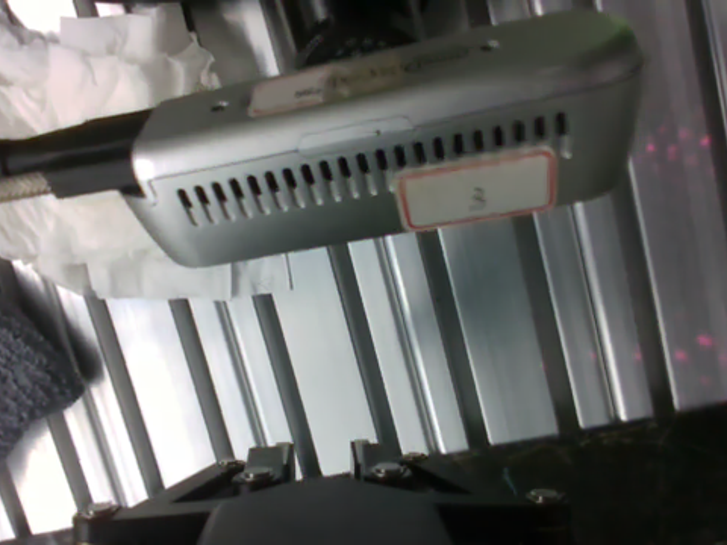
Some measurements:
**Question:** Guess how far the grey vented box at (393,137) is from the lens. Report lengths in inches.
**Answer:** Close to 4.0 inches.

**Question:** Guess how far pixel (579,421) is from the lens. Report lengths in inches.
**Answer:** Close to 12.0 inches.

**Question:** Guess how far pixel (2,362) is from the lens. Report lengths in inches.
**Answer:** Close to 12.1 inches.

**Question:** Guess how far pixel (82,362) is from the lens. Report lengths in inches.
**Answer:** Close to 12.9 inches.

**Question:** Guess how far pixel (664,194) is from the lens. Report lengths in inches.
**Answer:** Close to 11.1 inches.

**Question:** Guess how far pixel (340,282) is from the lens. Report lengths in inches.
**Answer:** Close to 12.0 inches.

